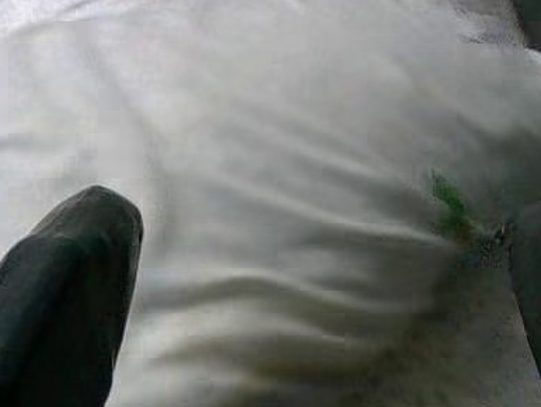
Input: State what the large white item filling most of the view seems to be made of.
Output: It seems to be made of soft fabric.
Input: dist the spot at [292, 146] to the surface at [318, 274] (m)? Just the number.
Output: 0.071
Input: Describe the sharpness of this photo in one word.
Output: Blurry
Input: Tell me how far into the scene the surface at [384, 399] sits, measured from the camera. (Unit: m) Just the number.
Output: 0.378
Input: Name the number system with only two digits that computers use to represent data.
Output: Binary
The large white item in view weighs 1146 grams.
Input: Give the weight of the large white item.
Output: The large white item weighs 1146 grams.
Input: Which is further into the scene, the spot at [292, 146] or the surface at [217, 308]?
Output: spot at [292, 146]
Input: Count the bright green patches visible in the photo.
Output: There is one bright green patch.
